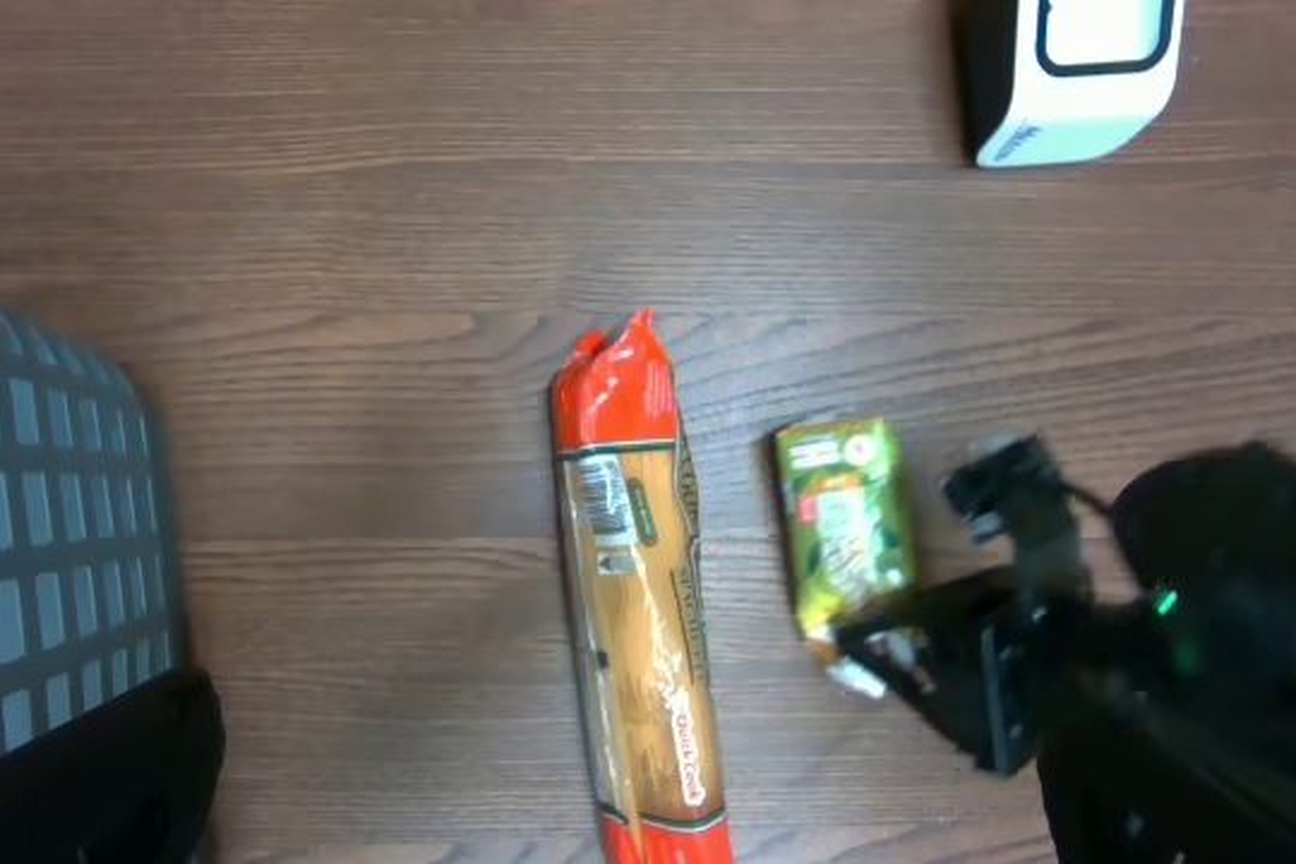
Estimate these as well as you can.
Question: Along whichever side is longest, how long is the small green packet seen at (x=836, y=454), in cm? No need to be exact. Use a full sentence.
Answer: At its longest, the small green packet seen at (x=836, y=454) measures roughly 10 cm.

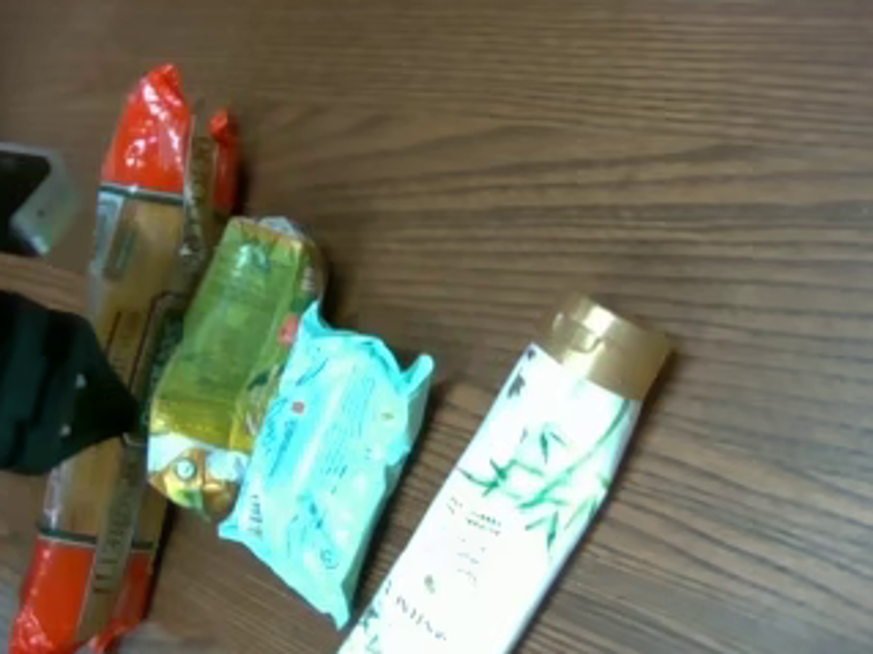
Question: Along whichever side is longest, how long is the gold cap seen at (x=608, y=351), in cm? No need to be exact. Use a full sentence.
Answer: At its longest, the gold cap seen at (x=608, y=351) measures roughly 4 cm.

